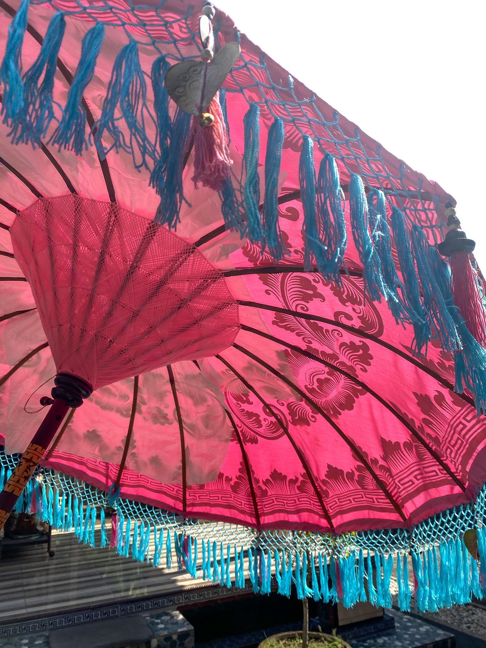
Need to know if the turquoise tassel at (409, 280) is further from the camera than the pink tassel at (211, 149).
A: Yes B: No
A
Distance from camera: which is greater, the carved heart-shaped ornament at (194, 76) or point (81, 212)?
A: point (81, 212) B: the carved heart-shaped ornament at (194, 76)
A
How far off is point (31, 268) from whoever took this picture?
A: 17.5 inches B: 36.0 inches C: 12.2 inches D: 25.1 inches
B
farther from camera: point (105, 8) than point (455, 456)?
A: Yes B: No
B
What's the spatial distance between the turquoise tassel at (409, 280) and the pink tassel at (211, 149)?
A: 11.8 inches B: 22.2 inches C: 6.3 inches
A
